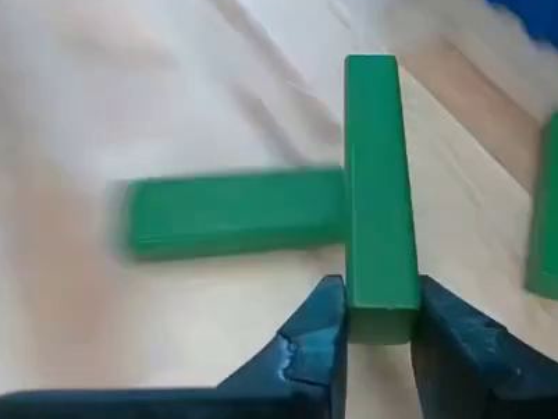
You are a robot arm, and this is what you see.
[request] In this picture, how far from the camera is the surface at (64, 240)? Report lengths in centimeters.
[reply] 16.2 cm
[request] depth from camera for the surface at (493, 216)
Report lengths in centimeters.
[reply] 15.4 cm
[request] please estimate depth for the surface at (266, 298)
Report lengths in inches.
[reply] 5.7 in
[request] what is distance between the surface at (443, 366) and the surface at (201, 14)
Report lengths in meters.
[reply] 0.206 m
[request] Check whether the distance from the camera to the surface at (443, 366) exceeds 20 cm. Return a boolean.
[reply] False
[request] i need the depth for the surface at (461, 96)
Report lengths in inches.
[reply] 7.3 in
